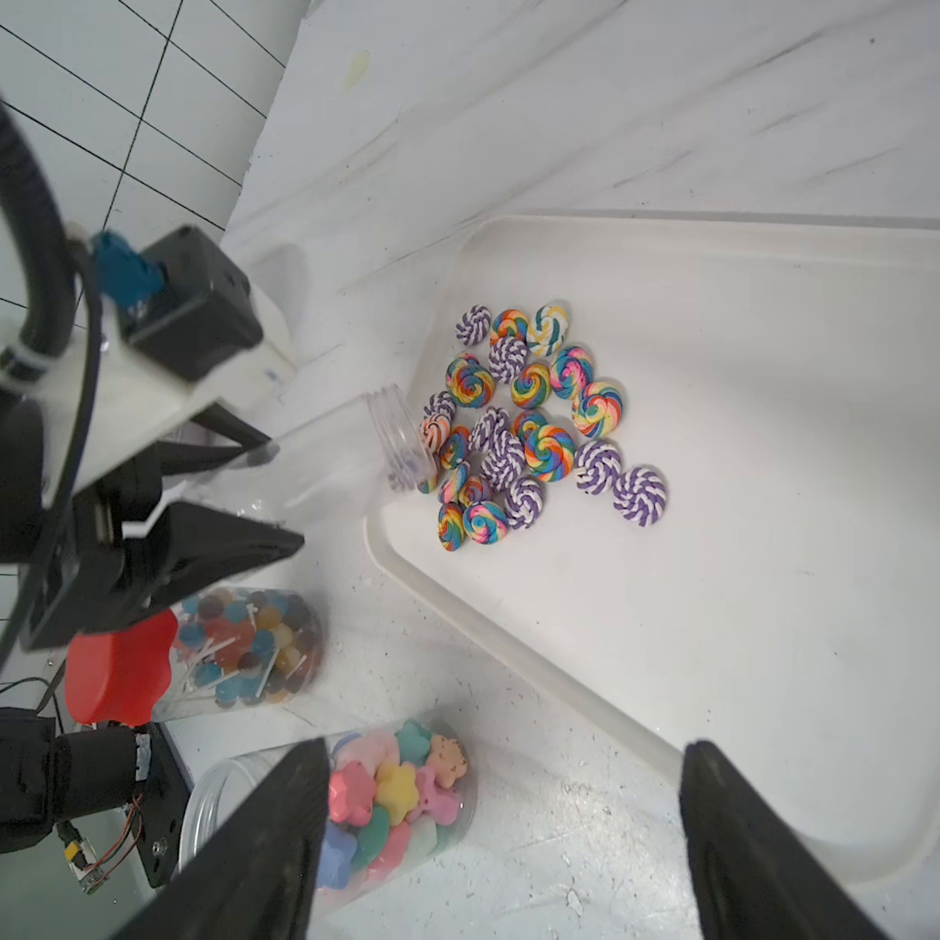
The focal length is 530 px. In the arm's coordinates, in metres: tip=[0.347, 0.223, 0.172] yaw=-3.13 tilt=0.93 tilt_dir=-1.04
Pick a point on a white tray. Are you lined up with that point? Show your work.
White tray: at (870, 383)
Spot straight below the gripper: (710, 702)
Gap right in the picture ≈ 0.074 m
Gap up in the picture ≈ 0.113 m
Picture right, in the arm's axes = (cos(yaw), sin(yaw)) = (cos(-3.13), sin(-3.13)) = (-1.000, -0.012)
Picture up, in the arm's axes = (-sin(yaw), cos(yaw)) = (0.012, -1.000)
Move = gap right × picture right + gap up × picture up = 0.074 × (-1.000, -0.012) + 0.113 × (0.012, -1.000) = (-0.073, -0.114) m
Goal = tip + move = (0.347, 0.223) + (-0.073, -0.114) = (0.274, 0.109) m
Distance to move = √((-0.073)² + (-0.114)²) = 0.135 m
Lined up (within 0.02 m)? 0.135 ≥ 0.02, so no
